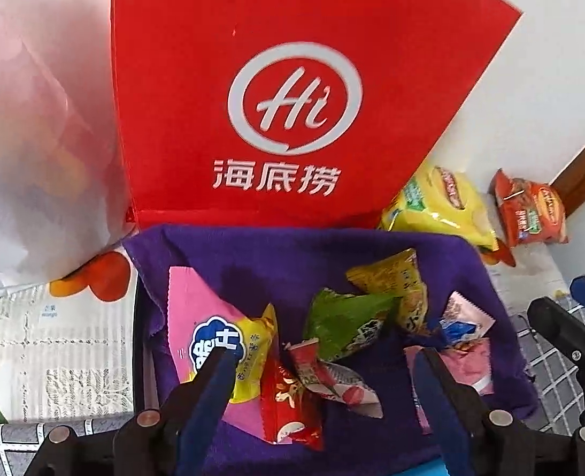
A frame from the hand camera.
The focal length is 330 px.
Query: depth from camera for the surface at column 125, row 451
Measure in cm. Digits only.
Result: 5.8
Query: Which one is deeper in the image, the surface at column 354, row 45 or the surface at column 211, row 223?
Result: surface at column 211, row 223
Query: how far away is the surface at column 514, row 412 from the surface at column 383, row 103
Measure in cm. Digits only.
Result: 27.8
Query: So is the surface at column 514, row 412 further from the camera than 16 cm, would you say? Answer yes or no.
Result: Yes
Query: Can you tell how much farther the camera is from the surface at column 568, row 238 than from the surface at column 383, row 103, in cm? Digits only.
Result: 29.3
Query: depth from camera for the surface at column 389, row 414
Measure in cm. Digits only.
Result: 22.7
